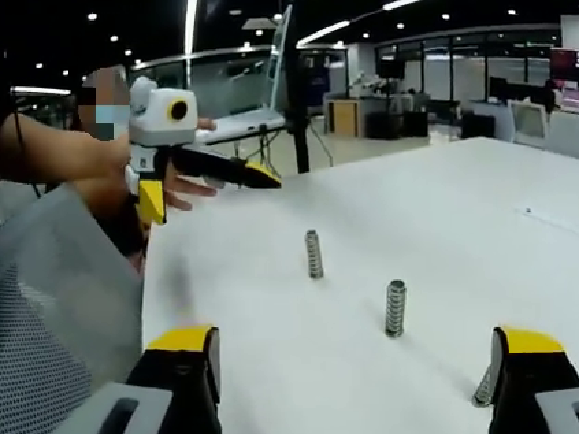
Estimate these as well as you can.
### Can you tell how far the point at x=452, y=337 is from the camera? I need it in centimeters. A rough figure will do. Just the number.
21

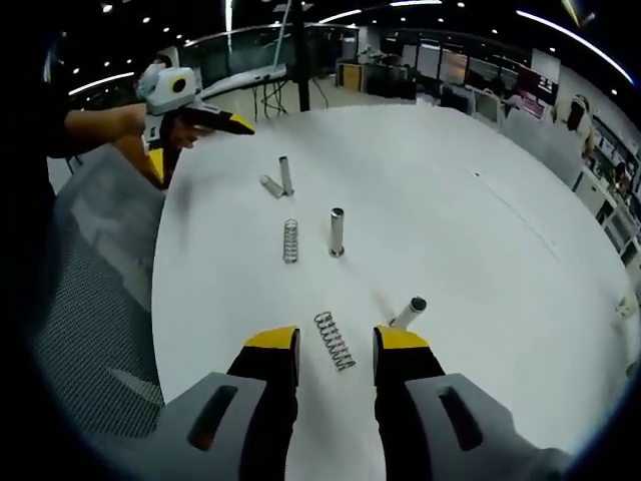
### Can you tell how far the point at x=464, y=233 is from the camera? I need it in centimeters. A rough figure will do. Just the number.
24

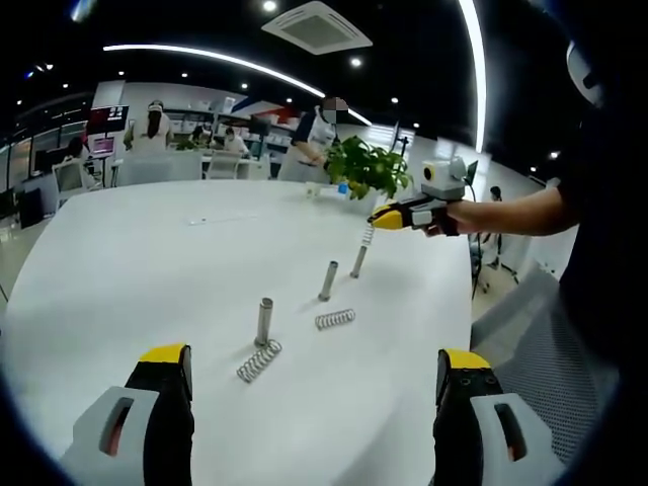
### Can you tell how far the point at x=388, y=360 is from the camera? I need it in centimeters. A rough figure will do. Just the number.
21

